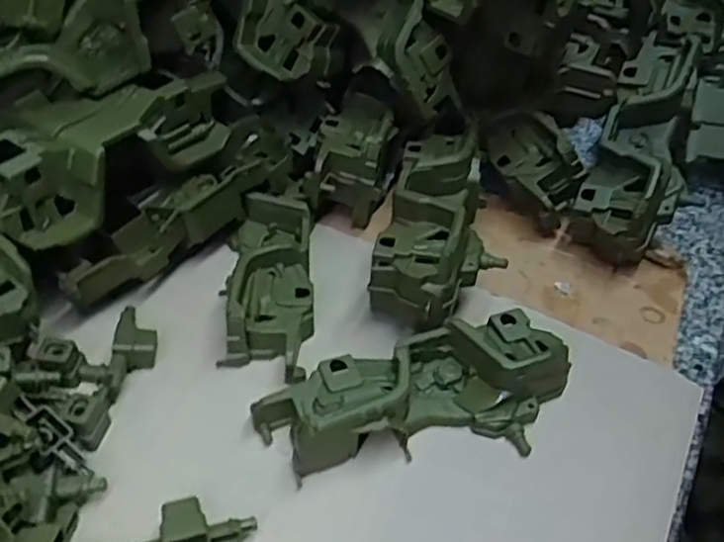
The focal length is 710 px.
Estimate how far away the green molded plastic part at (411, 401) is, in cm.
41.3
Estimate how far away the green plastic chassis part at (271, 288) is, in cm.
46.7
